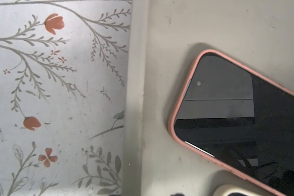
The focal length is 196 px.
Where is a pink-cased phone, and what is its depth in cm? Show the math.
Position in the image: (262, 131)
Edge pixels: (246, 179), (293, 94)
Span in pixels = √((293 - 246)² + (179 - 94)²) = 97 px
Physical span ≈ 6.8 cm
Distance from the camera = focal length · physical span / span in pixels = 196 · 6.8 / 97 = 13.7 cm
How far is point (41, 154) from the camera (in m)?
0.140
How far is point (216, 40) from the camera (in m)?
0.153
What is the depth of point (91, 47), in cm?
15.7
